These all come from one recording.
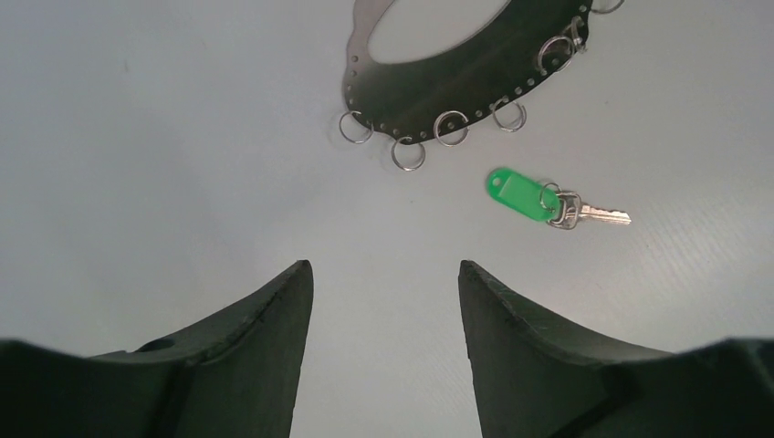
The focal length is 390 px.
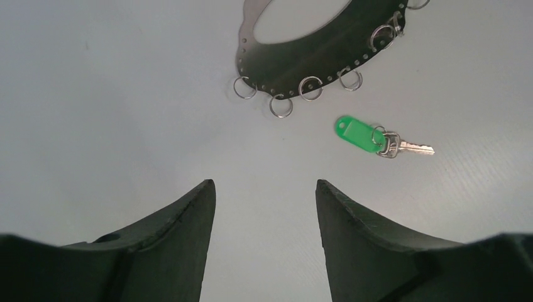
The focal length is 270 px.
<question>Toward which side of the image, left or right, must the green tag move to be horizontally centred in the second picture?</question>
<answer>left</answer>
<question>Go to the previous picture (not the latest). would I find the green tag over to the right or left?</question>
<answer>right</answer>
